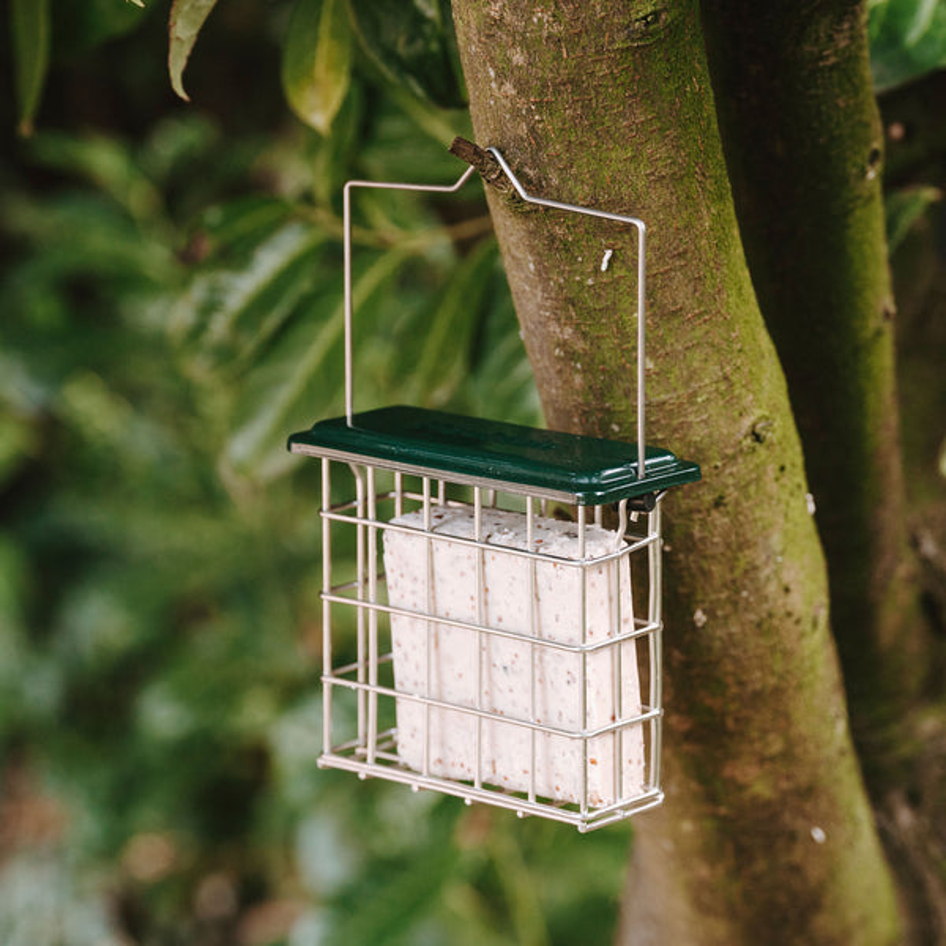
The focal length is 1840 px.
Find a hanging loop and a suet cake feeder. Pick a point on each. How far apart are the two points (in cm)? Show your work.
Hanging loop: at (528, 201), depth: about 68.6 cm
Suet cake feeder: at (492, 593), depth: about 72.8 cm
Difference across the image: about 15.0 cm
Depth difference = 72.8 - 68.6 = 4.2 cm
Distance = sqrt(difference across the image^2 + depth difference^2) = sqrt(15.0^2 + 4.2^2) = 15.6 cm
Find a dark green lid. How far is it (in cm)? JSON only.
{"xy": [497, 454], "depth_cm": 68.5}
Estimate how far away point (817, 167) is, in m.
0.815
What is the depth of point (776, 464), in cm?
76.6
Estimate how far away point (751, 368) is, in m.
0.741
